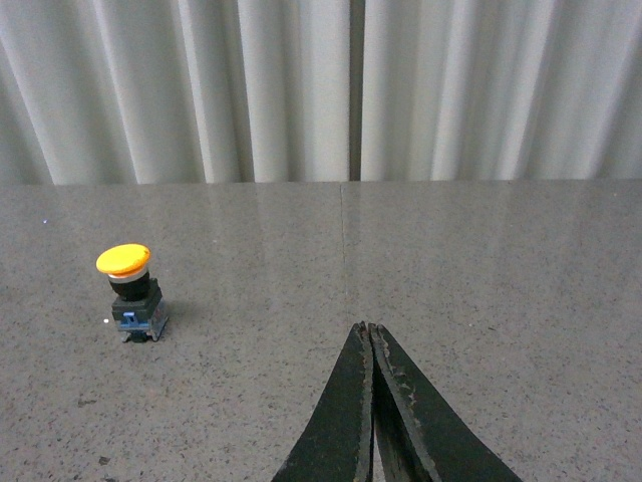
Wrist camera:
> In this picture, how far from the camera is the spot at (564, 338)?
32.9 centimetres.
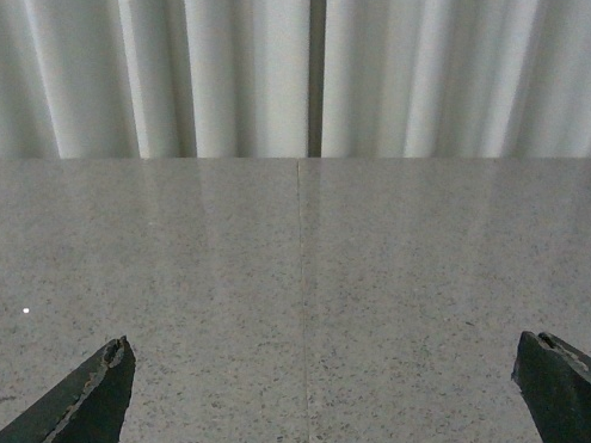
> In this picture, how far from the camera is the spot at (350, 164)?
64.7 centimetres.
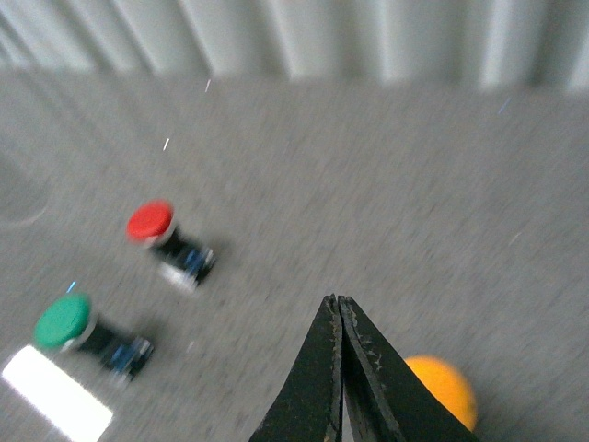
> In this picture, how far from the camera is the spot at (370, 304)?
27.3 centimetres.
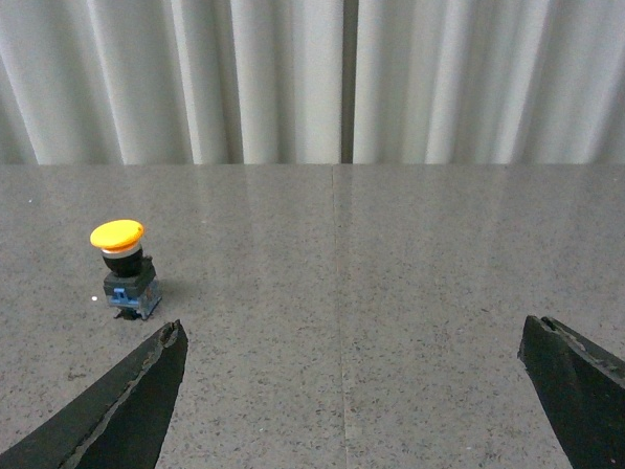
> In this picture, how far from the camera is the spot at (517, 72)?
62.0 centimetres.
